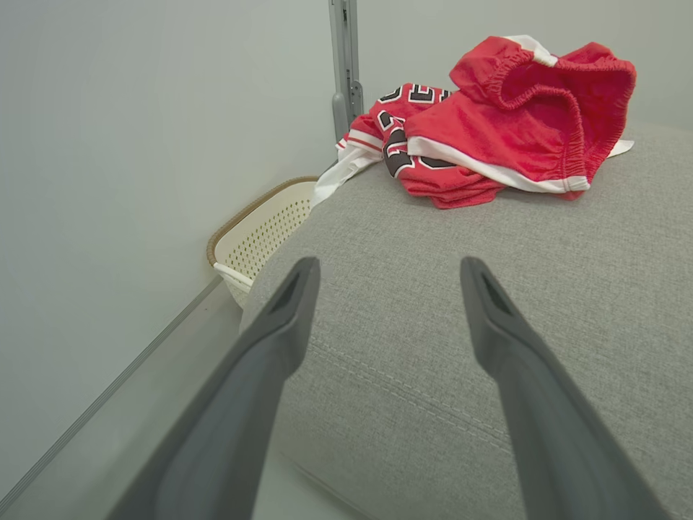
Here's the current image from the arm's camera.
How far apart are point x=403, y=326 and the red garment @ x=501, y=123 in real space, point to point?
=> ~0.208 m
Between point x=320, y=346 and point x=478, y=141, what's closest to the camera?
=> Point x=320, y=346
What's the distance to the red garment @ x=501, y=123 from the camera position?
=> ~0.306 m
